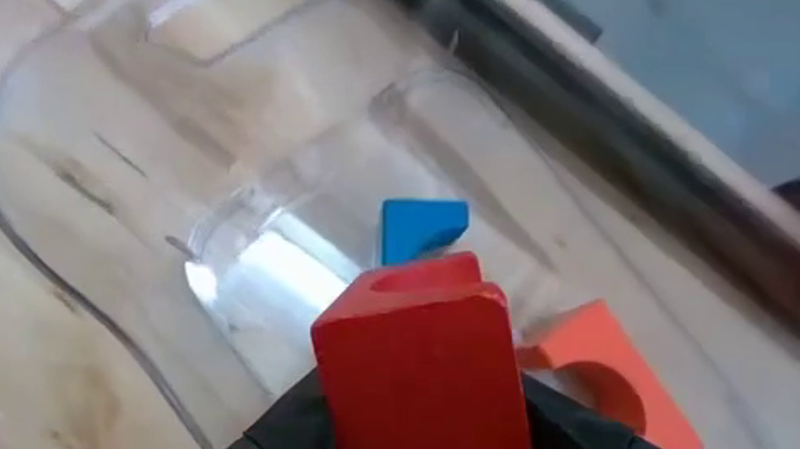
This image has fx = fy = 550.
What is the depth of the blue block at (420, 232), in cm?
20.5
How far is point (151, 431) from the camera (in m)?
0.205
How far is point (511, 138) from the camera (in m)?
0.234
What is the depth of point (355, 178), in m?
0.226
